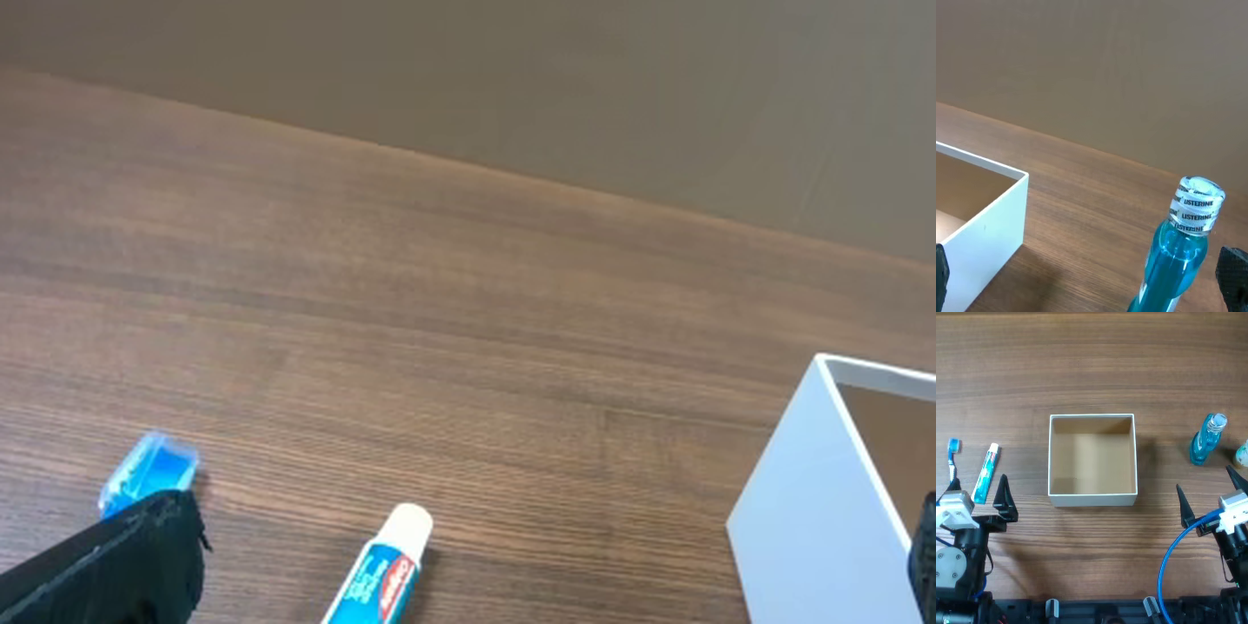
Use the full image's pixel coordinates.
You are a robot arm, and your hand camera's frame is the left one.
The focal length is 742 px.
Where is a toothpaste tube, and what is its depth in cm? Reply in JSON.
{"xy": [367, 595], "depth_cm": 24.5}
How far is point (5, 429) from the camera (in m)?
0.289
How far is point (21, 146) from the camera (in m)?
0.470
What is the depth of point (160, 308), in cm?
37.1
